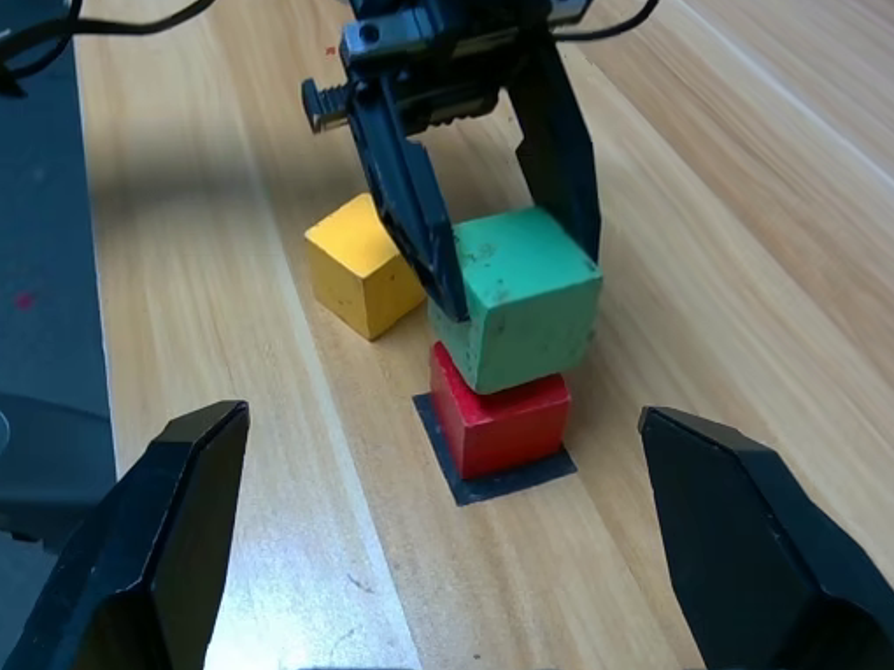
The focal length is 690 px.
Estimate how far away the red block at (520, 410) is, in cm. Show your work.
Actual span ≈ 5.0 cm
Opposite edges: (435, 410), (568, 410)
Span in pixels = 568 − 435 = 133 px
Distance from the camera = focal length × actual span ÷ span in pixels = 690 × 5.0 ÷ 133 = 25.9 cm
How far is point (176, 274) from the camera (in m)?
0.334
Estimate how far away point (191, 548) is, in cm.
9.5
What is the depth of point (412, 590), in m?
0.237
